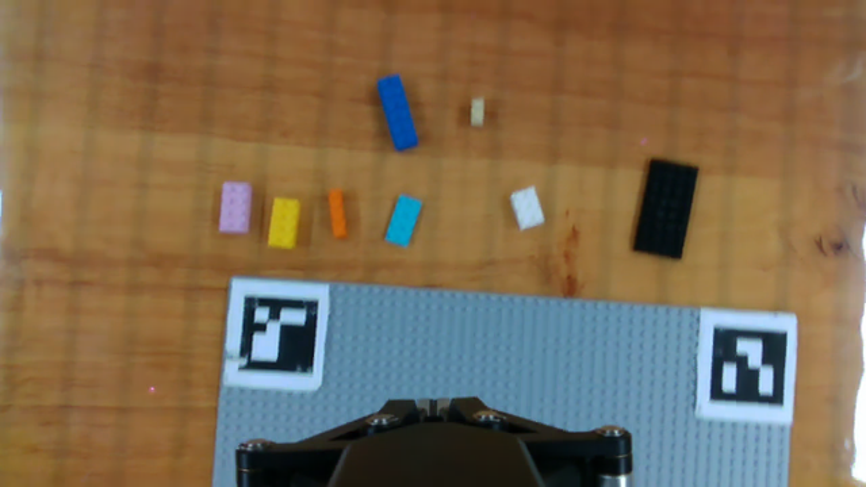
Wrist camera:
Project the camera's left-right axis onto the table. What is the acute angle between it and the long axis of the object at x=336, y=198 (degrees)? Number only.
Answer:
83
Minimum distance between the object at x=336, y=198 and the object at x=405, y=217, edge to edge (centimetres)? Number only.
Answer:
2.5
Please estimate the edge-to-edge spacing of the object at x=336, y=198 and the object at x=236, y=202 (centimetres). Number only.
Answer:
5.3
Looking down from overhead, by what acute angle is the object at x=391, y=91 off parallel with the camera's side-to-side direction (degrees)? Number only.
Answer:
74
